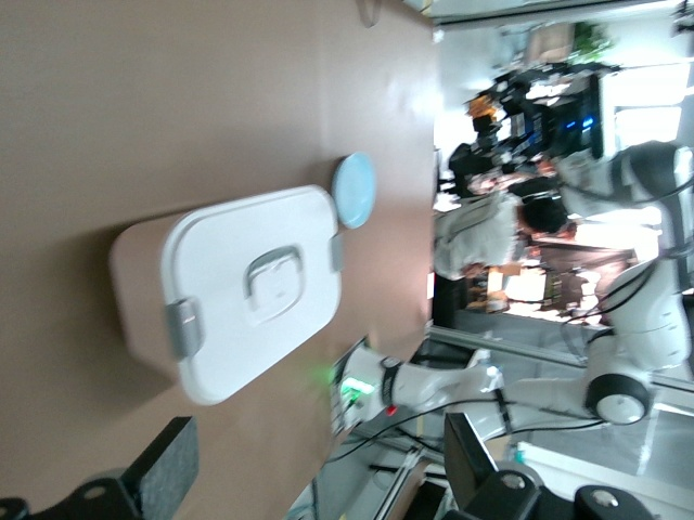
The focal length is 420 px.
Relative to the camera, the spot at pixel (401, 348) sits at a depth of 60.7 inches.
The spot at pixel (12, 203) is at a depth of 17.1 inches.
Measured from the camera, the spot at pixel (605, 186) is 24.4 inches away.
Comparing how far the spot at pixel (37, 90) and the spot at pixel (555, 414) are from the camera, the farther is the spot at pixel (555, 414).
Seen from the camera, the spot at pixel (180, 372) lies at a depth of 19.1 inches.
